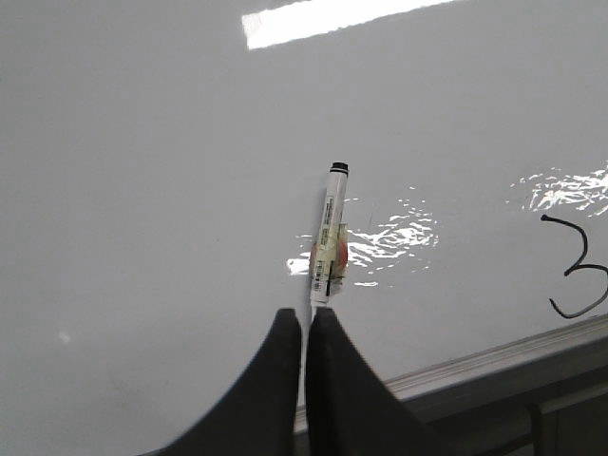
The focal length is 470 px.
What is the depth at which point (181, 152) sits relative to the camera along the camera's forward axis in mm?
394

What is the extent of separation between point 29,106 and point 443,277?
37.2cm

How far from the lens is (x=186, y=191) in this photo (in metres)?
0.39

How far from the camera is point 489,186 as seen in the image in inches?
16.15

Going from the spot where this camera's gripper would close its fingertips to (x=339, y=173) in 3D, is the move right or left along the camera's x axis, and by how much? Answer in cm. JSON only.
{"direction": "right", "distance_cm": 2.8}

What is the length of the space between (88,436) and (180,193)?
0.19 metres

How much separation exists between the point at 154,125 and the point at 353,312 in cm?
22.8

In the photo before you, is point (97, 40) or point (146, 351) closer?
point (146, 351)

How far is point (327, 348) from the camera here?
0.301 feet

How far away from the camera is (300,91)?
413mm

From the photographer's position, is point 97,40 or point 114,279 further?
point 97,40

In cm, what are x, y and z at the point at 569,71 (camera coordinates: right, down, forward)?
(24.2, -12.6, 43.3)

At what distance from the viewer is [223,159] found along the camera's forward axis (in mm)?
396

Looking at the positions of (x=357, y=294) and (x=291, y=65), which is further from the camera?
(x=291, y=65)

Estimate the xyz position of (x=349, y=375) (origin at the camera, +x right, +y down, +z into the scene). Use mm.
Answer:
(8, 29, 83)

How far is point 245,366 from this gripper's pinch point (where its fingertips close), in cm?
27.0

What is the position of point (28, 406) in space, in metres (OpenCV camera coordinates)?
(-0.204, 0.146, 0.349)

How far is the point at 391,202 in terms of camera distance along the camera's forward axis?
40.1 centimetres

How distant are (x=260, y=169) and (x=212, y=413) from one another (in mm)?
334

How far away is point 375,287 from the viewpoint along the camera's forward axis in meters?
0.39

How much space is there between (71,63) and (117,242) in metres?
0.16

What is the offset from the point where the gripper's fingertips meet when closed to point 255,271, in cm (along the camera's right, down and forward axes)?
(-4.0, 1.8, 26.5)

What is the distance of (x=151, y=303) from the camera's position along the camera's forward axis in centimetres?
37.0

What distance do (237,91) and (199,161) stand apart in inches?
2.80

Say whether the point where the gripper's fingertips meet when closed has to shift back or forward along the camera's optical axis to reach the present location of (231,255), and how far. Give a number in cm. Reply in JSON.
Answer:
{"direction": "forward", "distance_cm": 26.5}
